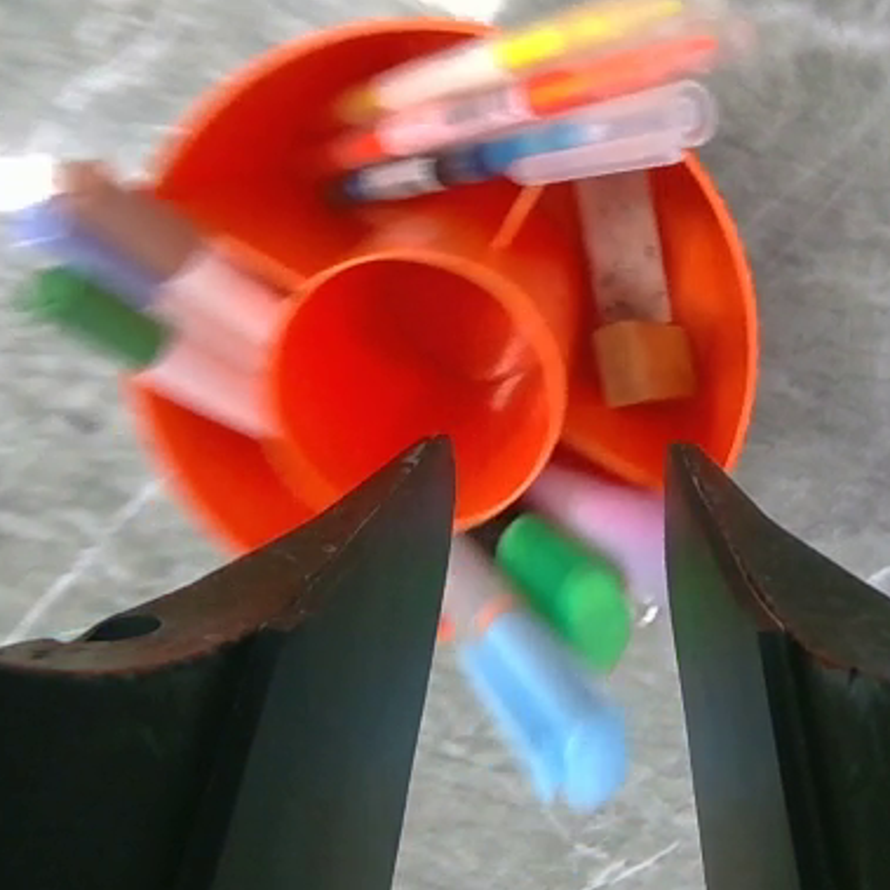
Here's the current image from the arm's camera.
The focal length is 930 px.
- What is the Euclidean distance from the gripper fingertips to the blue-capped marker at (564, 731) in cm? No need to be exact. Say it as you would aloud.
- six centimetres
